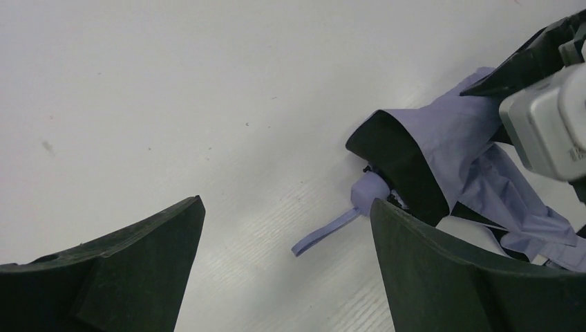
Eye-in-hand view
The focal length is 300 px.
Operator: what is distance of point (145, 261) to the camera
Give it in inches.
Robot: 3.7 in.
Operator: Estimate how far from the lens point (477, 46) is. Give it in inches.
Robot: 13.3 in.
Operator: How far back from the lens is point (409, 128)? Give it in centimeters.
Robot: 24.4 cm.
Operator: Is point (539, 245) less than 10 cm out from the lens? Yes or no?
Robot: No.
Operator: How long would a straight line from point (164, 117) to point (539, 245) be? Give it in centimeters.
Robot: 39.6 cm.
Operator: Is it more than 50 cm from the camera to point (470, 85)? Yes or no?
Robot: No.
